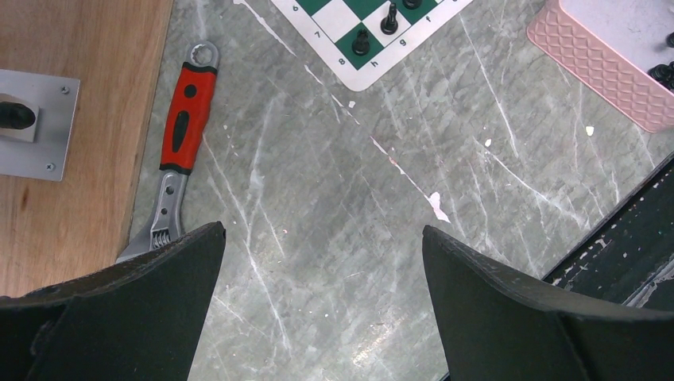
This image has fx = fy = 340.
Q: Along the gripper's forward direction, how far do the fingertips have left to the red-handled adjustable wrench seen at x=160, y=232? I need it in centimetres. Round it. Tell me briefly.
A: Around 9 cm forward.
Q: Which way must you shift to be aligned with the red-handled adjustable wrench seen at x=160, y=232: left or right? Tell me briefly.
A: left
Q: Horizontally speaking, is the pink tray seen at x=607, y=71 right of the tool tip?
A: Yes.
Q: From the tips of the fingers, how far forward along the approach axis is the green-and-white chess board seen at x=328, y=20? I need it in centimetres. Round it. Tell me briefly.
A: 28 cm.
